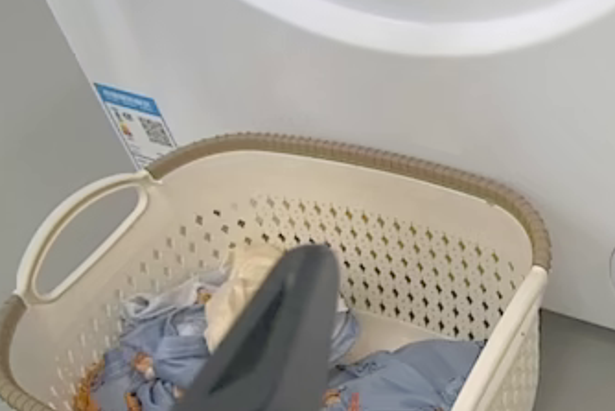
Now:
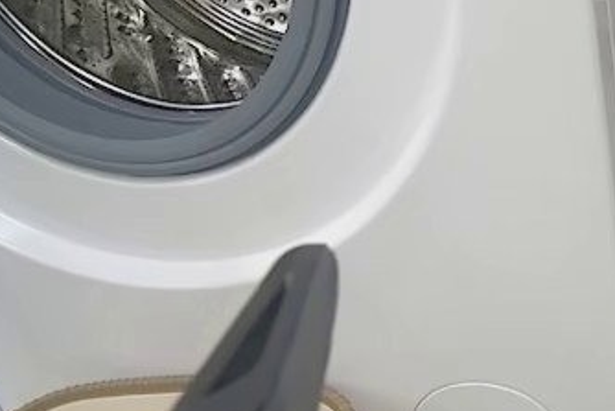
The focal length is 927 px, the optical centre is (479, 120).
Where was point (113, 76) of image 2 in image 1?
out of view
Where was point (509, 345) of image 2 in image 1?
out of view
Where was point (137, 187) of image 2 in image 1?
out of view
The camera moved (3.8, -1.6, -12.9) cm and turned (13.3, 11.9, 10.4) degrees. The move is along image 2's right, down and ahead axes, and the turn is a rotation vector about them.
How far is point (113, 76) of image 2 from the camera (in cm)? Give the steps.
Match in image 1: out of view, so can't triangulate
Depth ~ 64.6 cm
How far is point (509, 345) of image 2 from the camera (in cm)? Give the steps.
Match in image 1: out of view, so can't triangulate
Depth ~ 57.3 cm
